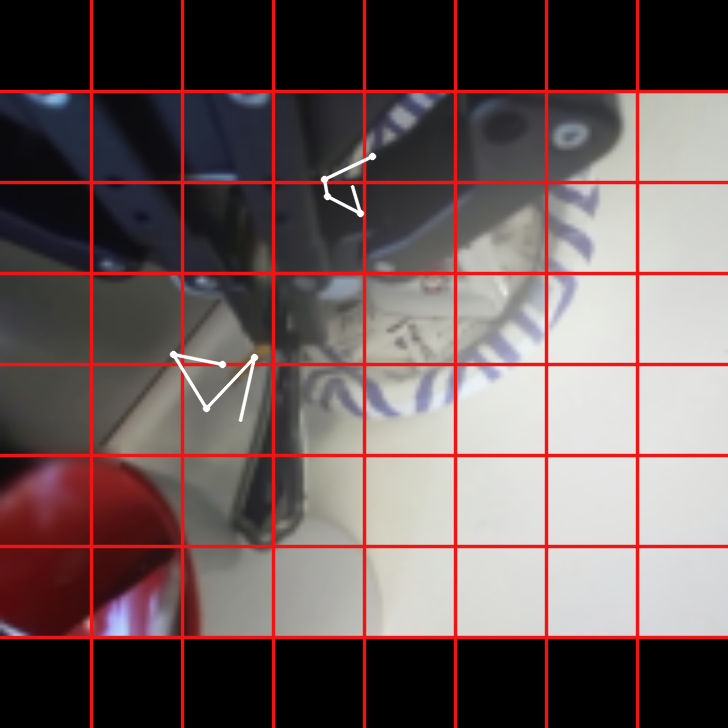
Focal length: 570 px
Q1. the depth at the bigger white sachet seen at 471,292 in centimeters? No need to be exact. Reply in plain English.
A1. 21 centimetres.

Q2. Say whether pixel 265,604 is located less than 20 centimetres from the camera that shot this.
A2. Yes.

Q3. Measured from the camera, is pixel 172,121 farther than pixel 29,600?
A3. No.

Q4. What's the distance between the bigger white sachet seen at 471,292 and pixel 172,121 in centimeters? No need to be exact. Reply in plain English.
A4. Somewhere around 14 centimetres.

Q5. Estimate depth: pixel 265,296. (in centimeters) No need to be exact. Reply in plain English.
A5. Approximately 15 centimetres.

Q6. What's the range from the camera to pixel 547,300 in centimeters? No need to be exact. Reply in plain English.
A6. About 18 centimetres from the camera.

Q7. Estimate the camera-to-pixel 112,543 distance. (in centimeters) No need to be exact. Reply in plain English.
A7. Maybe 15 centimetres.

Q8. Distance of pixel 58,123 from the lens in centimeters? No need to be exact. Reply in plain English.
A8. That's 8 centimetres.

